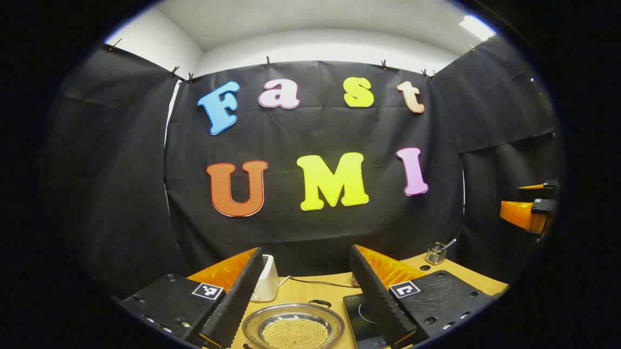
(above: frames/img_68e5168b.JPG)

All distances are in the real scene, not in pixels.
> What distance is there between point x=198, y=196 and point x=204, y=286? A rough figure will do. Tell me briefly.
Looks like 33 inches.
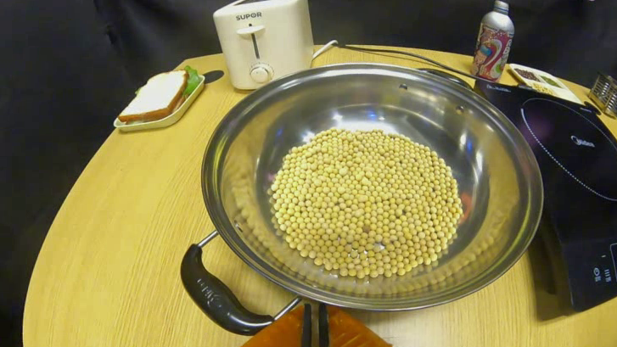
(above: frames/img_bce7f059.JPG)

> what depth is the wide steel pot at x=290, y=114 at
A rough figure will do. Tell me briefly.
11 inches.
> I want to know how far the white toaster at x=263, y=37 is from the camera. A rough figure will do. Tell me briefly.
Somewhere near 13 inches.
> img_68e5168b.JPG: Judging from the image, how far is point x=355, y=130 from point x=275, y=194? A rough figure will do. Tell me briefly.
roughly 22 inches
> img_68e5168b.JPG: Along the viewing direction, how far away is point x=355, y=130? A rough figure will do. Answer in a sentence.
The camera is 34 inches from point x=355, y=130.
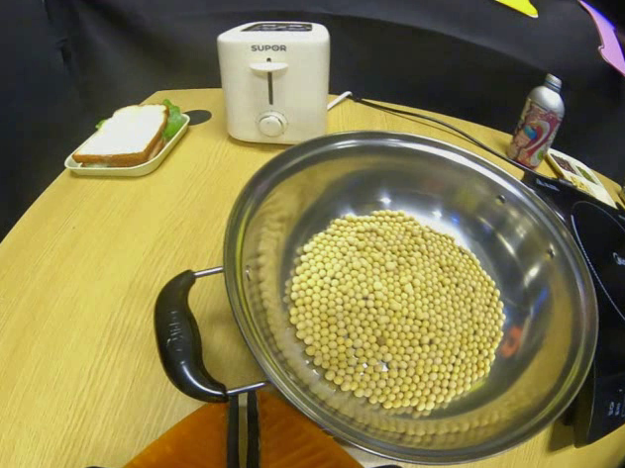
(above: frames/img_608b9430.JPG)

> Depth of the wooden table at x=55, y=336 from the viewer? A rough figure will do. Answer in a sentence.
I'd estimate 7 inches.
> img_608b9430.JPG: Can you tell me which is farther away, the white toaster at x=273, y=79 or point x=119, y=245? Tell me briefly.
The white toaster at x=273, y=79, by depth.
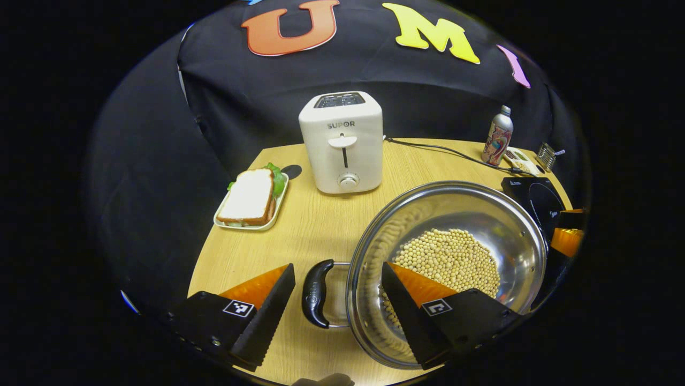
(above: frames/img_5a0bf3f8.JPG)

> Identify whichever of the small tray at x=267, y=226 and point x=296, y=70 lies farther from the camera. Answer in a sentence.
I'd go with point x=296, y=70.
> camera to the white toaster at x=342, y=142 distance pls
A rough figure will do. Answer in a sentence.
That's 8 inches.
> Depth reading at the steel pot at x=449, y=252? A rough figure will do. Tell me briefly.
Approximately 7 inches.
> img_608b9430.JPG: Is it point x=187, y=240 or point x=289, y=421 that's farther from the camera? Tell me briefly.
Point x=187, y=240, I'd say.
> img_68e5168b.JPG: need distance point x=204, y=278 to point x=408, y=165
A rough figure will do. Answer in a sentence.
They're about 38 inches apart.
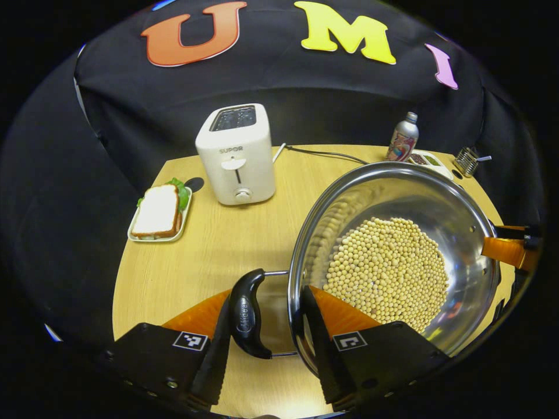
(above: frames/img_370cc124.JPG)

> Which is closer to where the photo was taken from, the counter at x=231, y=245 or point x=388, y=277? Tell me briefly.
Point x=388, y=277, it seems.
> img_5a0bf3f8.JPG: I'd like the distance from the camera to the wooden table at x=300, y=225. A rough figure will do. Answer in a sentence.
It's about 10 inches away.
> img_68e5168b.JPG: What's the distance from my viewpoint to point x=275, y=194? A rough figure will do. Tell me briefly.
Around 31 inches.
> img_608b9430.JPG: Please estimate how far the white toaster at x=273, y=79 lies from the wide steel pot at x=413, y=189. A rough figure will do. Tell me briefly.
Somewhere around 7 inches.
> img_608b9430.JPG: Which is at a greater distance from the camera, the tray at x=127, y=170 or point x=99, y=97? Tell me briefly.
Point x=99, y=97.
